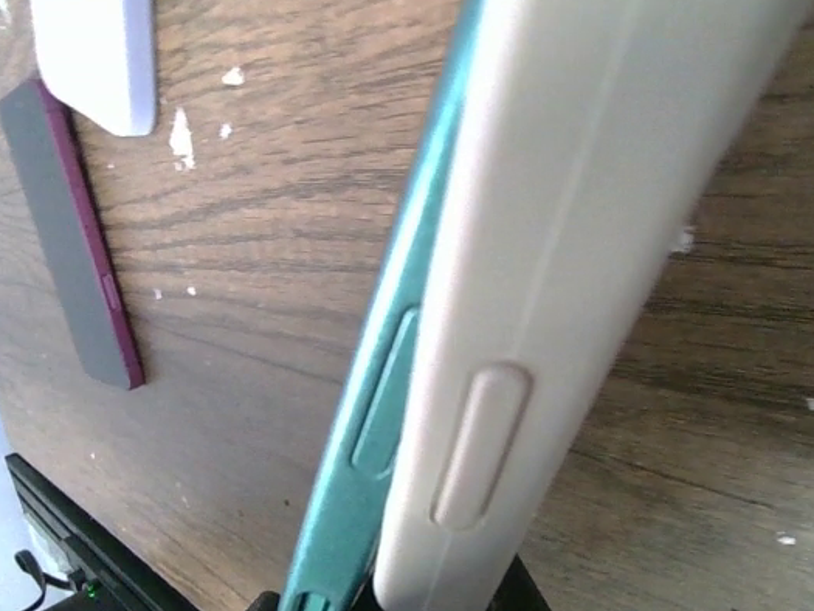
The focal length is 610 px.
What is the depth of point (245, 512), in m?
0.267
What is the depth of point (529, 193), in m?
0.037
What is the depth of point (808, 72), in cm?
8.7
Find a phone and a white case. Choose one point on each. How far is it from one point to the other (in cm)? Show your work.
Phone: pixel (36, 127), depth: about 27.2 cm
White case: pixel (92, 22), depth: about 20.4 cm
Gap in the image plane: about 6.6 cm
Depth gap = 27.2 - 20.4 = 6.8 cm
Distance = sqrt(gap in the image plane^2 + depth gap^2) = sqrt(6.6^2 + 6.8^2) = 9.5 cm
